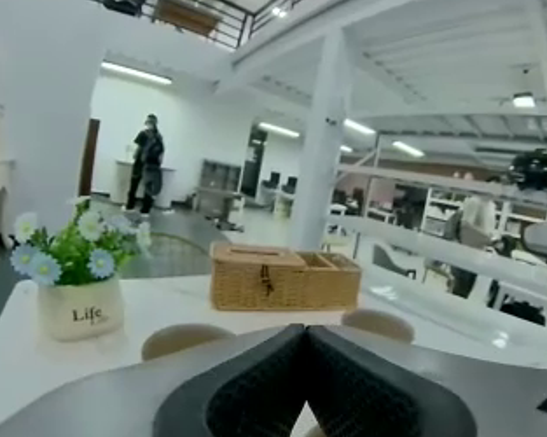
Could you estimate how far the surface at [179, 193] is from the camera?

Somewhere near 4.73 m.

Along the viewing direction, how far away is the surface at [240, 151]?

It's 5.16 m away.

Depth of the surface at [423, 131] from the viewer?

Roughly 1.90 m.

